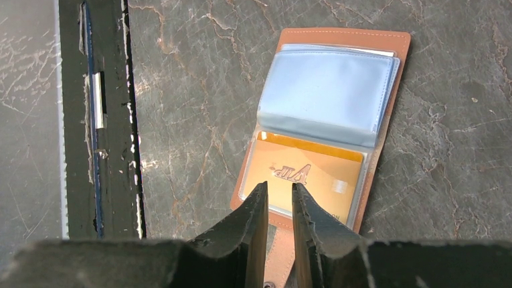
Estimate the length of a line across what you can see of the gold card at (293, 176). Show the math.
Physical size ≈ 8.5 cm
Opposite edges: (248, 166), (354, 190)
Size in the image = √((354 − 248)² + (190 − 166)²) = 109 px
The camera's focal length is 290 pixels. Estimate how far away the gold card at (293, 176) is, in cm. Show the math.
Distance from the camera = focal length × physical size / size in the image = 290 × 8.5 / 109 = 22.6 cm
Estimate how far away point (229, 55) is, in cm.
26.8
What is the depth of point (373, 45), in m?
0.205
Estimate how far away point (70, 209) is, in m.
0.337
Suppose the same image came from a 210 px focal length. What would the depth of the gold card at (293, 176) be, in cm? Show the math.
Distance from the camera = focal length × physical size / size in the image = 210 × 8.5 / 109 = 16.4 cm
